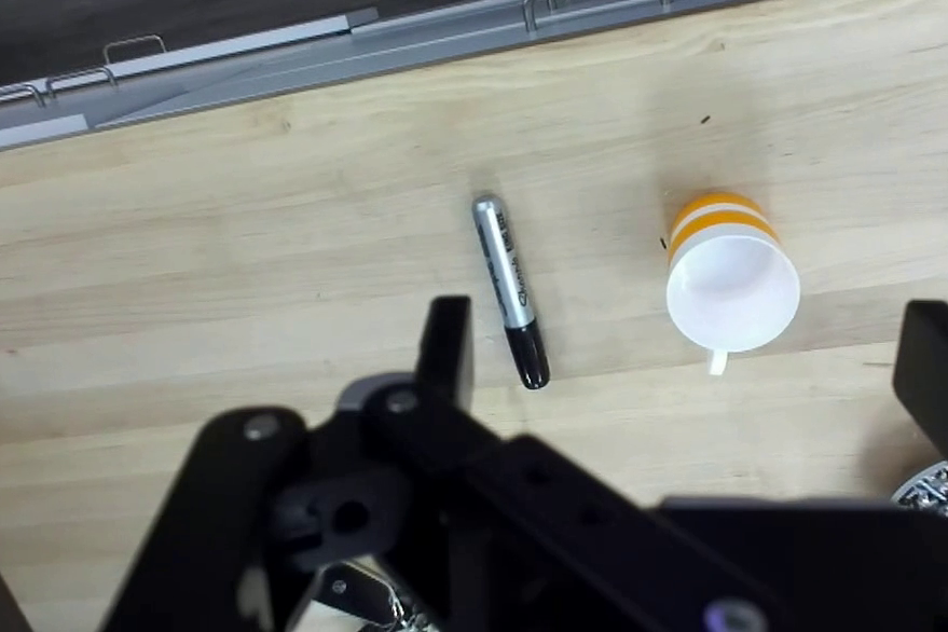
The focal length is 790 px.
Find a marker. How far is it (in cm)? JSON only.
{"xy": [505, 283], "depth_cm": 52.5}
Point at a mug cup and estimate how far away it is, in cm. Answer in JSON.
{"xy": [732, 287], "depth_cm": 44.3}
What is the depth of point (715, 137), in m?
0.494
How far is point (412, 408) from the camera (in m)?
0.113
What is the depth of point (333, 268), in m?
0.562
